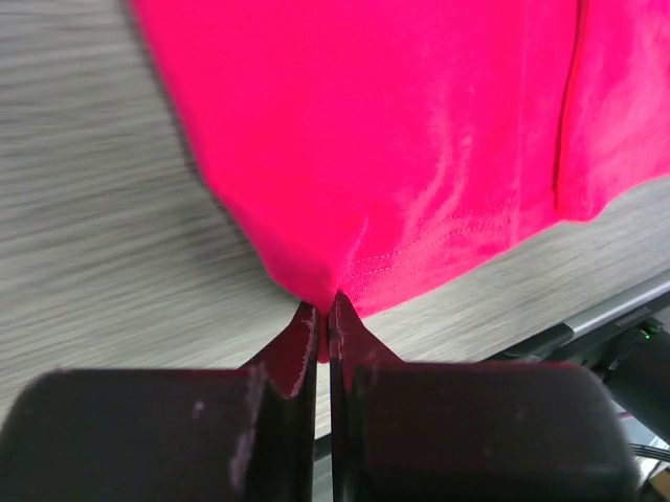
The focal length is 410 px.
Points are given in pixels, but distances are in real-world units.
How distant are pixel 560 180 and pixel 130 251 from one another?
6.78 inches

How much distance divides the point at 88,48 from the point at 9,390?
99 mm

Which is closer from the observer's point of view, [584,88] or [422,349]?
[584,88]

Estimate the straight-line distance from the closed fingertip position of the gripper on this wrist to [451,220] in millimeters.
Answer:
59

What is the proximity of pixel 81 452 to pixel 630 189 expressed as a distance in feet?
0.85

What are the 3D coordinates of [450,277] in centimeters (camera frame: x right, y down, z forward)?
(5.0, 1.1, 17.9)

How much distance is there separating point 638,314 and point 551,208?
174mm

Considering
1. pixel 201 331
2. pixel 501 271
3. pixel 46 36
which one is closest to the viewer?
pixel 46 36

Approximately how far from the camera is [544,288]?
228 millimetres

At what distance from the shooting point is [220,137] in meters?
0.11

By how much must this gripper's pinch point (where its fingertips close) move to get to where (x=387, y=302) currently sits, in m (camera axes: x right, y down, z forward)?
(0.024, 0.002, 0.018)

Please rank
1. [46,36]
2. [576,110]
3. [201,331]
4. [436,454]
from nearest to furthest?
[436,454], [46,36], [201,331], [576,110]

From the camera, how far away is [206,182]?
0.11m

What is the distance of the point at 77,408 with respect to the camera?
0.03 m

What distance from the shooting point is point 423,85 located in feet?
0.41

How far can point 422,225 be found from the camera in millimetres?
154

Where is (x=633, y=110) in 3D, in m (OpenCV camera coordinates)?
(0.129, -0.062, 0.176)

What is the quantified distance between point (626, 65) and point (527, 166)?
5.3 centimetres

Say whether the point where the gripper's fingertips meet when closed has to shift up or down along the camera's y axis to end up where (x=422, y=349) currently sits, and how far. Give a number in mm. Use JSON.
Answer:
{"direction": "down", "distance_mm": 30}

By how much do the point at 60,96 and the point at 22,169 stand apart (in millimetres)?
19

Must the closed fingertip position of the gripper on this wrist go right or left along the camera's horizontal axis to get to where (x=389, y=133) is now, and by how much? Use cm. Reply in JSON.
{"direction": "right", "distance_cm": 2.0}

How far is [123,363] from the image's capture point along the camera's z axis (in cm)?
13.1

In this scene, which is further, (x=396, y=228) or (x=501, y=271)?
(x=501, y=271)

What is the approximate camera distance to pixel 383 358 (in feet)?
0.29

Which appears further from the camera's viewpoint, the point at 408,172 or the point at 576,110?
the point at 576,110

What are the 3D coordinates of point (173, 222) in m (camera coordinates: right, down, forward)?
(-0.046, -0.009, 0.115)

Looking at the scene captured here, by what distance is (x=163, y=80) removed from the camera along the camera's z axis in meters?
0.10
